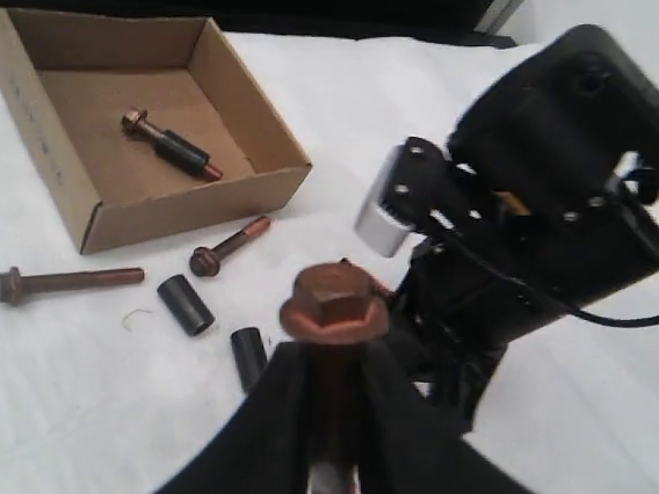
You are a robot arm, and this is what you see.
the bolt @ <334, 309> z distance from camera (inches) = 4.0
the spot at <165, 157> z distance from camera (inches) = 15.3
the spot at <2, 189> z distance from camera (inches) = 12.8
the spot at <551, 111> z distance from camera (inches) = 8.7
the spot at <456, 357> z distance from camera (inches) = 11.4
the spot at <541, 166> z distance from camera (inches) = 9.1
